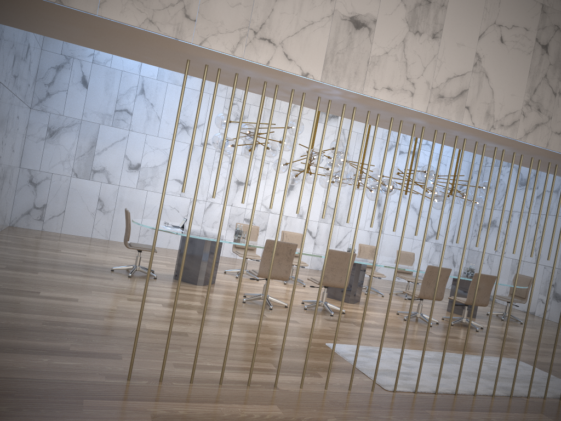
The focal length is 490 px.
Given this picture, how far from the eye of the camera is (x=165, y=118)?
1109cm

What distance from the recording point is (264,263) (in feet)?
23.1

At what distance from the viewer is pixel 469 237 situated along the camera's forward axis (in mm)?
14372

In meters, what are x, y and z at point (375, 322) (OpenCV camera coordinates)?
(1.46, 1.73, 7.53)

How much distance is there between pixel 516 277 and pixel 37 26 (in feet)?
16.0

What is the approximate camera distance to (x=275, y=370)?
14.7 ft

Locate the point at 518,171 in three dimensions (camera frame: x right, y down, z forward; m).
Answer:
(2.36, -0.39, 4.82)

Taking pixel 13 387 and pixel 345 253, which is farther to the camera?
pixel 345 253

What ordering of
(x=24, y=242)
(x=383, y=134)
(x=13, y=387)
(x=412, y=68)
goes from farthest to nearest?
(x=383, y=134) > (x=24, y=242) > (x=412, y=68) > (x=13, y=387)

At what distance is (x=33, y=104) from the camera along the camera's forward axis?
1015cm

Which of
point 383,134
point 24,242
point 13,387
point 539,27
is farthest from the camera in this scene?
point 383,134

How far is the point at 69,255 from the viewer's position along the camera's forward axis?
323 inches

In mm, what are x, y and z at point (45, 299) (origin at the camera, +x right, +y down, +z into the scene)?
(-2591, 982, 5361)

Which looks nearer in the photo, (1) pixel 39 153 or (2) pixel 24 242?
(2) pixel 24 242

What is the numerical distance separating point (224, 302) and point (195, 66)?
3824 millimetres

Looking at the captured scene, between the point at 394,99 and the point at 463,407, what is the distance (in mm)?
2867

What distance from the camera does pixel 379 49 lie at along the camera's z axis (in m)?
3.87

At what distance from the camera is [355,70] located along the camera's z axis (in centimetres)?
381

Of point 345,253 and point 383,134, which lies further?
point 383,134

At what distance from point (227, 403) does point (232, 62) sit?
2.54 m

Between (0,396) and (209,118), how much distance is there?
91.9 inches

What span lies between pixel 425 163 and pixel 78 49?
923cm

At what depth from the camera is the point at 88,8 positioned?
313cm
